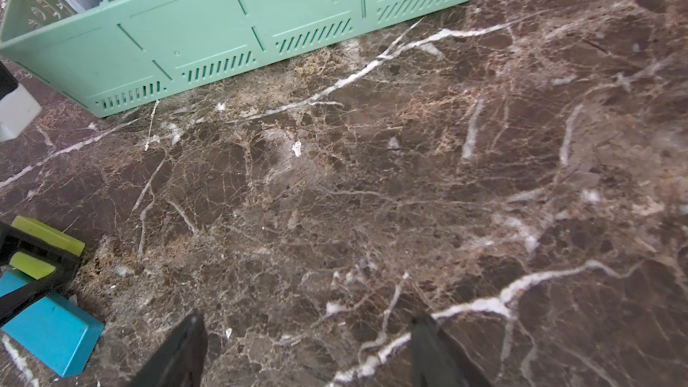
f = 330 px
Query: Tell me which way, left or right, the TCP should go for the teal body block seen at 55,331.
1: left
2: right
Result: 1
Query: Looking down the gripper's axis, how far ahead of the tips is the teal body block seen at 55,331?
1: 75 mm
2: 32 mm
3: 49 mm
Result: 1
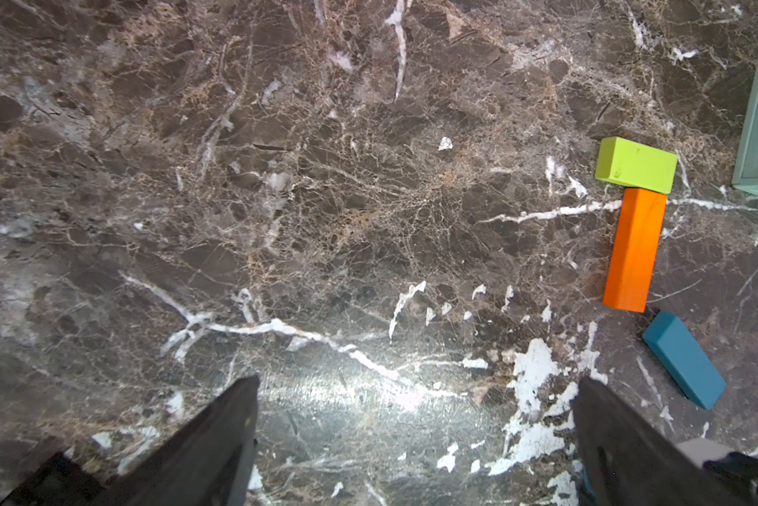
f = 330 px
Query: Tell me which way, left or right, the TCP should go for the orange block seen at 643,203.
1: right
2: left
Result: 1
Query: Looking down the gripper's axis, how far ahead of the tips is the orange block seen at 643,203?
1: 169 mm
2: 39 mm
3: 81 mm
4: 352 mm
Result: 1
